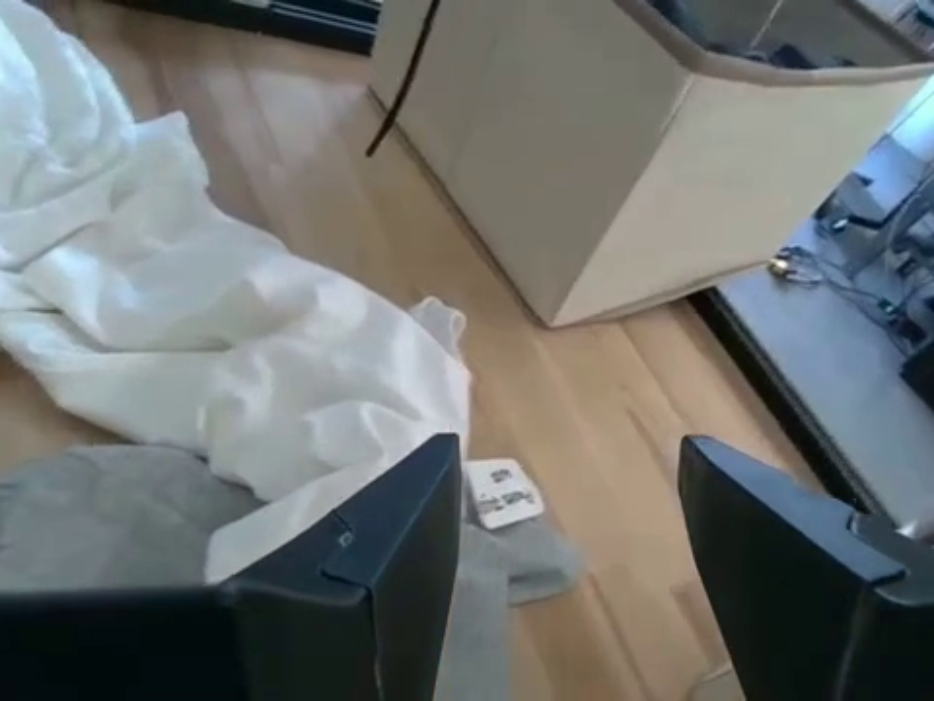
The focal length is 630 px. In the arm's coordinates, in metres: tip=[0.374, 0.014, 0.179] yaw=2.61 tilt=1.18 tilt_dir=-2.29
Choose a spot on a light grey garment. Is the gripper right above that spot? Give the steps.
Light grey garment: pixel (100, 516)
Spot straight below the gripper: below the picture
Gap right in the picture: about -0.105 m
Gap up in the picture: about 0.051 m
Picture right, in the arm's axes = (cos(yaw), sin(yaw)) = (cos(2.61), sin(2.61)) = (-0.862, 0.507)
Picture up, in the arm's axes = (-sin(yaw), cos(yaw)) = (-0.507, -0.862)
Move = gap right * picture right + gap up * picture up = -0.105 * (-0.862, 0.507) + 0.051 * (-0.507, -0.862) = (0.065, -0.097) m
Target = tip + move = (0.374, 0.014) + (0.065, -0.097) = (0.439, -0.083) m
Length of the move = sqrt(0.065^2 + (-0.097)^2) = 0.117 m
Lined up (within 0.02 m)? 0.117 >= 0.02, so no
